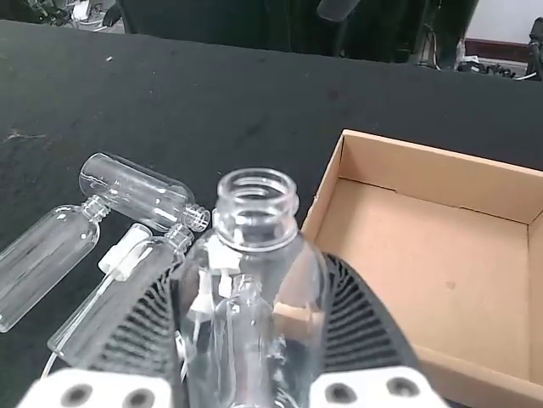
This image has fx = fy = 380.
I want to know how far the cardboard box at (442, 229) is from the camera. Maybe 0.288 m.
I want to know how far point (72, 282) is from the camera. Maybe 0.279 m.
I want to know how far point (122, 111) is from the camera. Maybe 0.374 m.
I want to know how far point (473, 337) is from the camera. Maybe 0.245 m.
